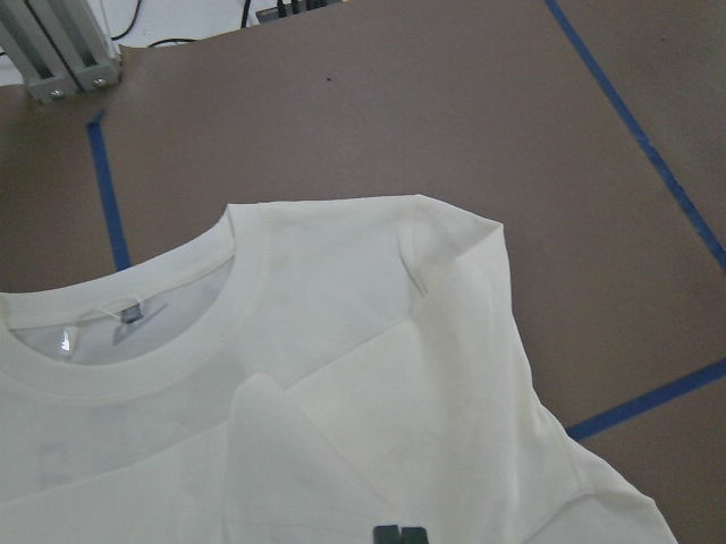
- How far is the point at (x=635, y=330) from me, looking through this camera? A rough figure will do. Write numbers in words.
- thirty-five centimetres
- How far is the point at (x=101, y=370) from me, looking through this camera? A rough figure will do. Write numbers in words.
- thirty-three centimetres
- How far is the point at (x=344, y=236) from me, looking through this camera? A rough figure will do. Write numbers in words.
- thirty-seven centimetres
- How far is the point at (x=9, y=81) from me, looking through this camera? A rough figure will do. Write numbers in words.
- forty-two centimetres
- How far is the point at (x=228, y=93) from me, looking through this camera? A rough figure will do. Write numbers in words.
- forty-two centimetres
